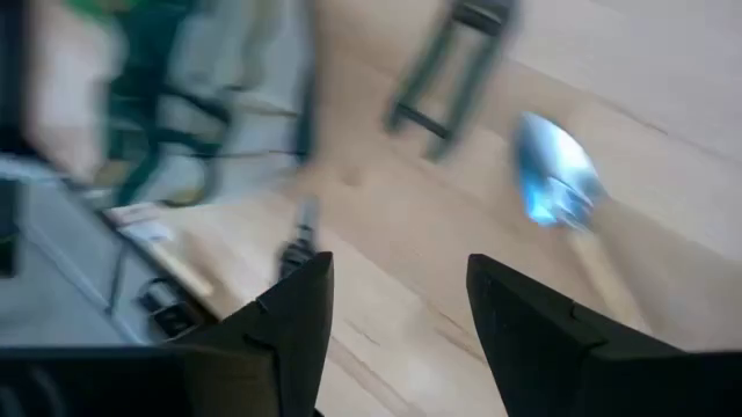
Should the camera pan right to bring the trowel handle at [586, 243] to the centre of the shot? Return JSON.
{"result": "yes"}

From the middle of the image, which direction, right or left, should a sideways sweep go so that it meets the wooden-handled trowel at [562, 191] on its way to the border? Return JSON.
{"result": "right"}

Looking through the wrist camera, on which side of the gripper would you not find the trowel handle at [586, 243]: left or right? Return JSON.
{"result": "left"}

